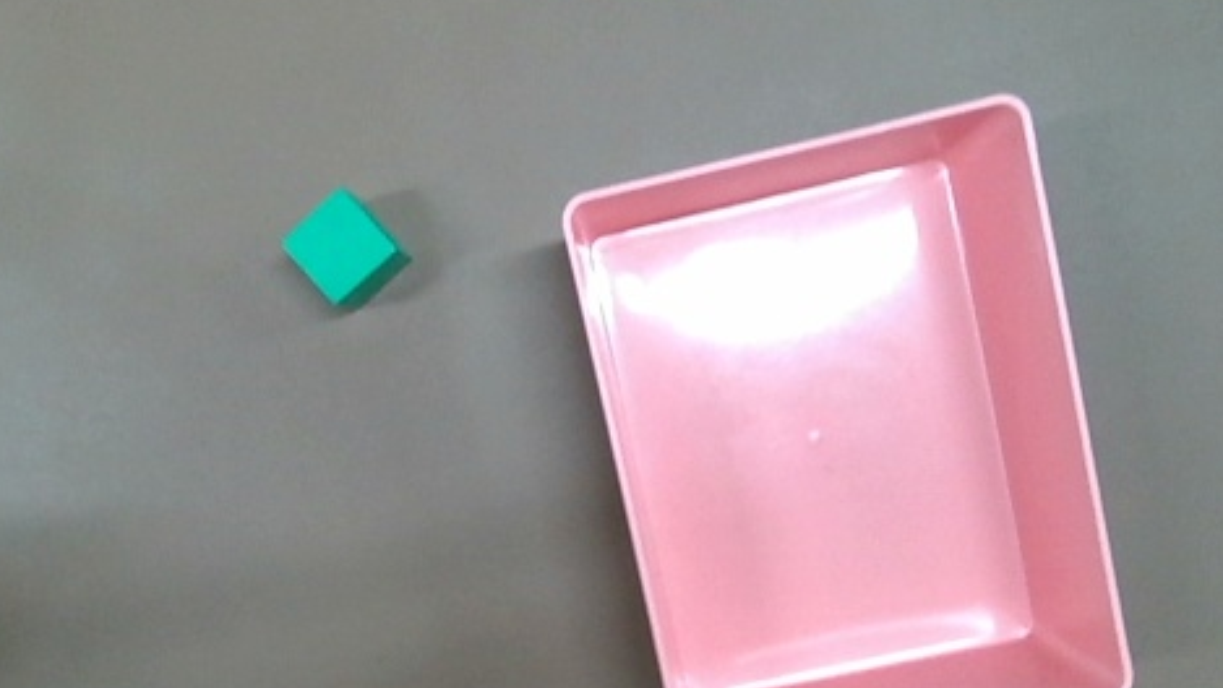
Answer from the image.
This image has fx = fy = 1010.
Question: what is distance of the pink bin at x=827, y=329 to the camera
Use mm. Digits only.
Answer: 613

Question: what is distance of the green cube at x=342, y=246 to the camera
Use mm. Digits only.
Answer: 581

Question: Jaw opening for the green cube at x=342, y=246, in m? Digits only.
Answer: 0.057

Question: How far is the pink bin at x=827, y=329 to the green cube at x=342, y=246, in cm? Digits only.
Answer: 29.3

